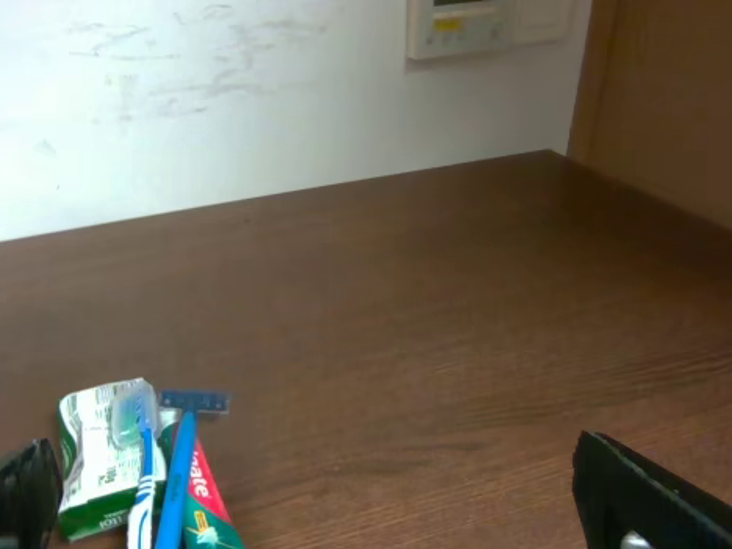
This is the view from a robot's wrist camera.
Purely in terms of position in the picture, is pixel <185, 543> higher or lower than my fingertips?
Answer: lower
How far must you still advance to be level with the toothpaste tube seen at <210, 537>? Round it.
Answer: approximately 10 centimetres
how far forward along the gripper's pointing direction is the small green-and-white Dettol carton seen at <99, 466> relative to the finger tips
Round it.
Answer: approximately 13 centimetres
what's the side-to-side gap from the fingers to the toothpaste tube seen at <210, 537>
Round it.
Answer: 4 centimetres to the left
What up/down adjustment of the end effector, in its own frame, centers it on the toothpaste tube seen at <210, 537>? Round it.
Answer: 14 centimetres down
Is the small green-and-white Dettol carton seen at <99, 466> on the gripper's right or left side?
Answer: left
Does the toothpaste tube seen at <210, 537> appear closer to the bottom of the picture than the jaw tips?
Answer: yes
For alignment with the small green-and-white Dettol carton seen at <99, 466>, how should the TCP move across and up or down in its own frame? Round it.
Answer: 11 centimetres to the left; 13 centimetres down
